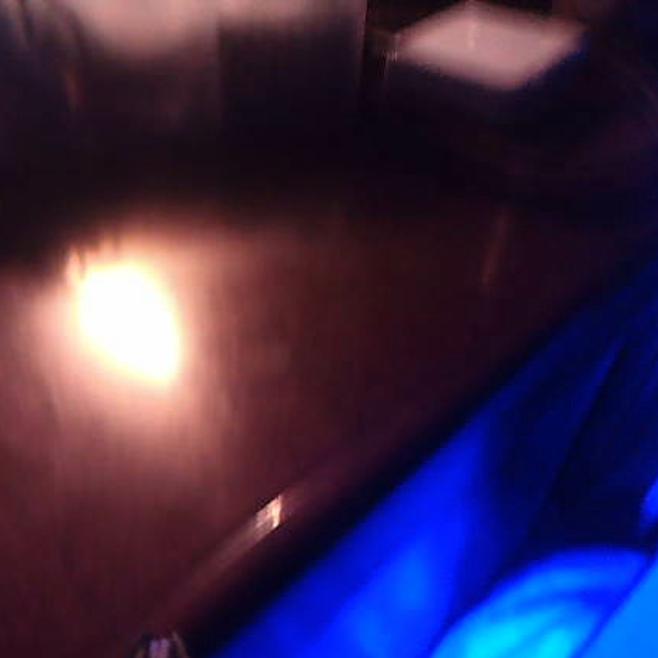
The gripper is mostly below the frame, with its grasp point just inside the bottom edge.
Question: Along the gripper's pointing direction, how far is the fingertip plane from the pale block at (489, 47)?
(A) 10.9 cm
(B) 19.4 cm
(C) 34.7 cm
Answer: (C)

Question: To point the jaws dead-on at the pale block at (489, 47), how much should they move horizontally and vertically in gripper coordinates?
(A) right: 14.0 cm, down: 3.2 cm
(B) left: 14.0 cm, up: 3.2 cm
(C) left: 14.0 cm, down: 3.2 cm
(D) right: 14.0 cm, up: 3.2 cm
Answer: (D)

